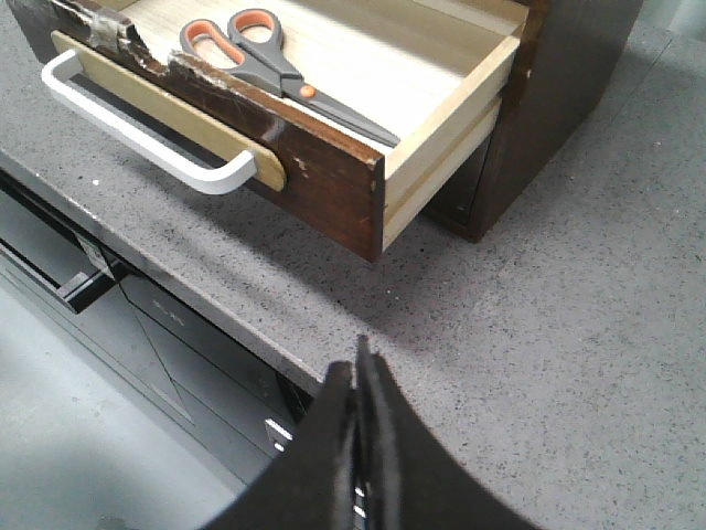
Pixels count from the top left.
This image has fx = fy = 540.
Query: please estimate depth for the surface at [233, 120]
Result: Looks like 11.6 inches.
Query: Judge whether the scissors at [277, 69] lies more than 11 inches away from the camera. Reply YES or NO.
Result: YES
Query: For this image, determine the depth of the white bar handle at [145, 137].
Result: About 12.1 inches.
Query: I want to know how far the open drawer at [321, 178] is from the camera.
Result: Roughly 10.9 inches.
